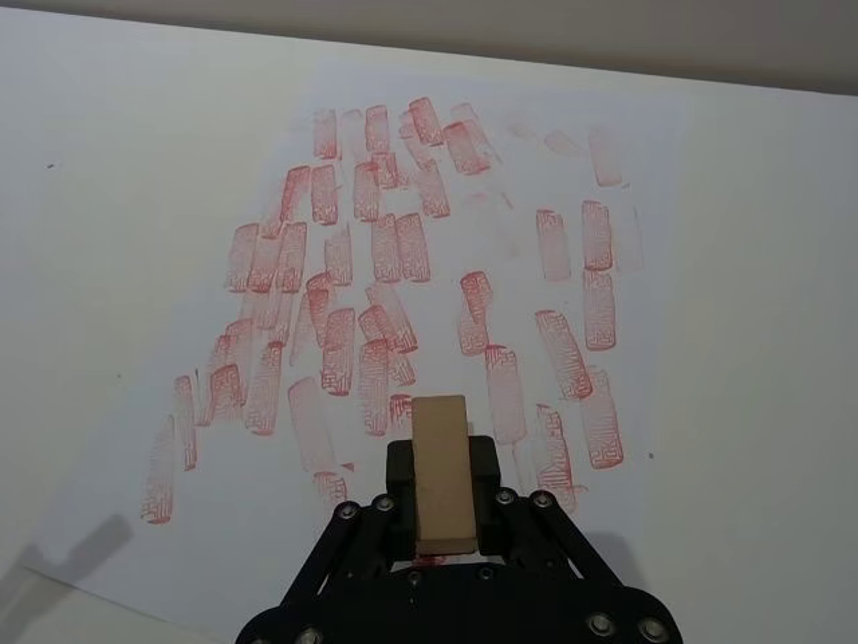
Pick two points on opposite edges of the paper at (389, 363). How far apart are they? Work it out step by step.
Actual span ≈ 19.1 cm
Opposite edges: (161, 338), (651, 392)
Span in the image = sqrt((651 - 161)^2 + (392 - 338)^2) = 493 px
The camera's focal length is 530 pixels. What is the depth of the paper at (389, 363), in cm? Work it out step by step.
Depth = focal length * actual span / span in the image = 530 * 19.1 / 493 = 20.5 cm
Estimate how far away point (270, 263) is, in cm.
22.8
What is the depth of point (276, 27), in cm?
31.2
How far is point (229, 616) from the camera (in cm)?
16.4
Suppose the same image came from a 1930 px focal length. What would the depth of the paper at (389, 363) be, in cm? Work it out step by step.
Depth = focal length * actual span / span in the image = 1930 * 19.1 / 493 = 74.8 cm
